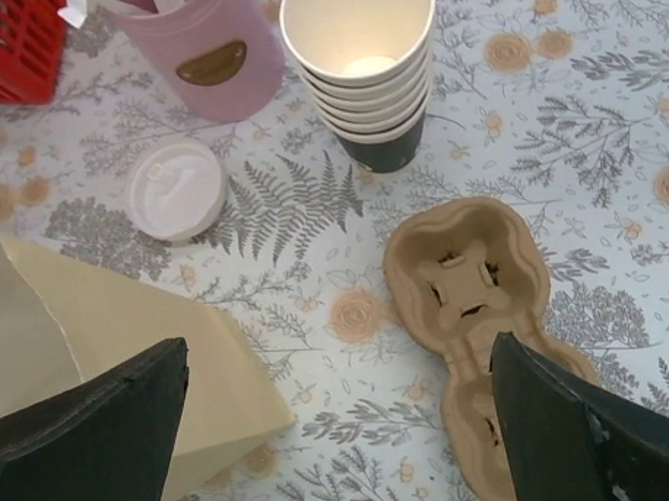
> What's the camera's distance to the spot at [46, 495] (mm)? Just the number.
79
> Estimate depth: the spot at [297, 460]. Answer in mm. Just the number.
453
> In the actual world, the spot at [265, 41] is how far from the spot at [482, 251] (mm)? Just the number.
248
> Estimate depth: the spot at [265, 41]. Answer in mm. Just the number.
484
